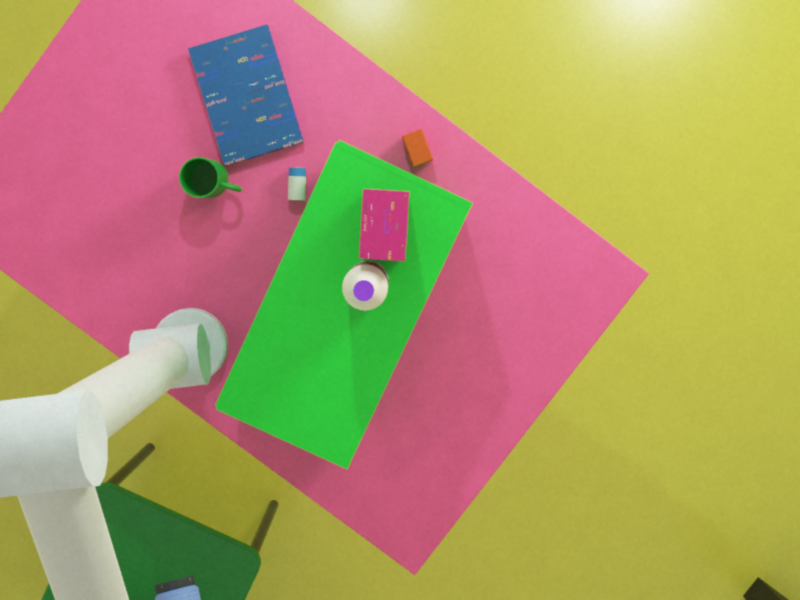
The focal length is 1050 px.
**Question:** Work out which of the jar located at (178, 590) and the spot at (700, 58) is closer to the camera.
**Answer:** The jar located at (178, 590) is in front.

**Question:** Work out which of the mug located at (205, 178) and the box located at (384, 224) is closer to the camera.
**Answer:** The box is in front.

**Question:** Work out which of the battery located at (296, 183) and the spot at (591, 211) is closer to the camera.
**Answer:** The battery located at (296, 183) is in front.

**Question:** Say the depth of the spot at (60, 219).
**Answer:** Maybe 6.6 feet.

**Question:** Given 10 feet, is the spot at (393, 397) nearer the camera than that? Yes or no?
**Answer:** Yes

**Question:** Depth to the spot at (269, 59), please.
**Answer:** Estimated at 6.4 feet.

**Question:** What distance separates the spot at (475, 235) from the camera?
**Answer:** I'd say 6.6 feet.

**Question:** What distance separates the spot at (393, 397) from the battery located at (296, 183)?
**Answer:** It comes to 1.5 feet.

